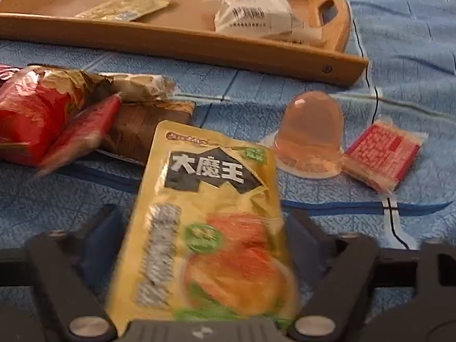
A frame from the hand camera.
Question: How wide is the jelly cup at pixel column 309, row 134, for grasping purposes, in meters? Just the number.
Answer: 0.037

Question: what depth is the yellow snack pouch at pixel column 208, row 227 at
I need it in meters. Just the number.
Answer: 0.121

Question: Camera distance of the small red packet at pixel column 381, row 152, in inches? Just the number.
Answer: 8.2

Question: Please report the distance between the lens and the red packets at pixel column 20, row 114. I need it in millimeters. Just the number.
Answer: 179

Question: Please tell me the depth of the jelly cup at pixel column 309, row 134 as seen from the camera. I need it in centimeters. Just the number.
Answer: 20.5

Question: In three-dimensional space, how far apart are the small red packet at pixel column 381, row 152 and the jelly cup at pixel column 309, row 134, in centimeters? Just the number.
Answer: 4.7

